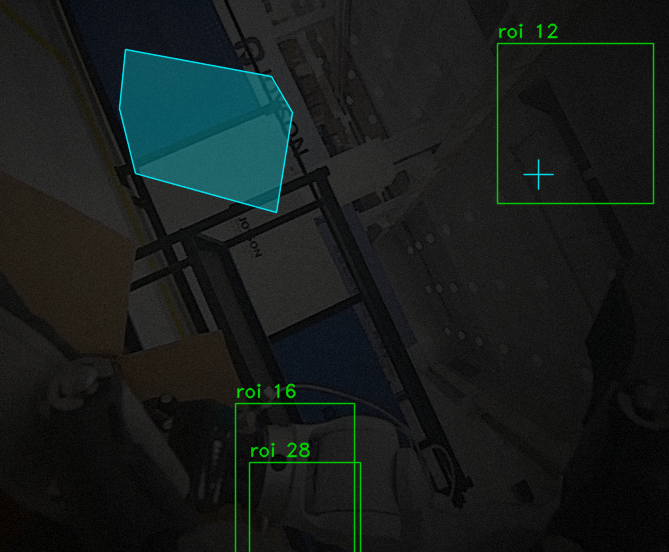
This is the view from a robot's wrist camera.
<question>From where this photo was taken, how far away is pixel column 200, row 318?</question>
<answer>approximately 11.0 feet</answer>
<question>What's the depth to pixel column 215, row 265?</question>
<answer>approximately 4.2 feet</answer>
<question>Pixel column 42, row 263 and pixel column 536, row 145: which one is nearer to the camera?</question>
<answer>pixel column 42, row 263</answer>
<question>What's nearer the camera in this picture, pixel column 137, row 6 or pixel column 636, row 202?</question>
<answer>pixel column 137, row 6</answer>
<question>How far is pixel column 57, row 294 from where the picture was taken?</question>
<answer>approximately 1.3 feet</answer>
